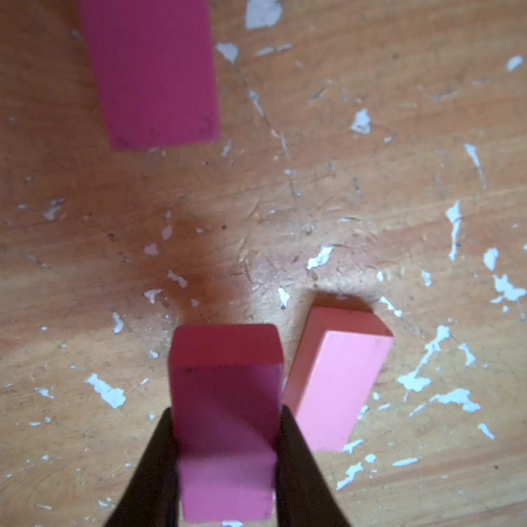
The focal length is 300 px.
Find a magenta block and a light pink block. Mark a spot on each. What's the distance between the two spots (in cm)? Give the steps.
Magenta block: at (225, 361), depth ≈ 7.2 cm
Light pink block: at (345, 341), depth ≈ 10.7 cm
Gap across the image ≈ 4.4 cm
Depth gap = 10.7 - 7.2 = 3.5 cm
Distance = √(gap across the image² + depth gap²) = √(4.4² + 3.5²) = 5.6 cm
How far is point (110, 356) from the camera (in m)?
0.12
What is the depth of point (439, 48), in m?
0.09
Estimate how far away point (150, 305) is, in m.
0.11
